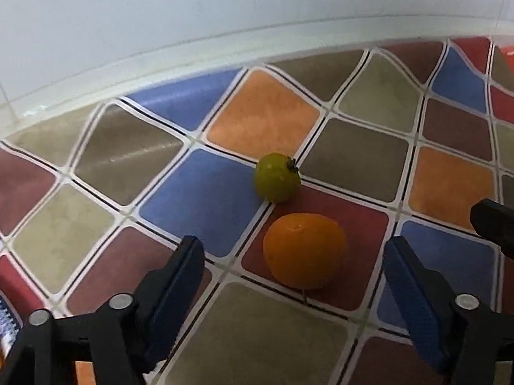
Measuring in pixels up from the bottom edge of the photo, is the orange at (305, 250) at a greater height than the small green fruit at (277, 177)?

No

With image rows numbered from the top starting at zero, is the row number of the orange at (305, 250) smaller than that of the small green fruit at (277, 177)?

No

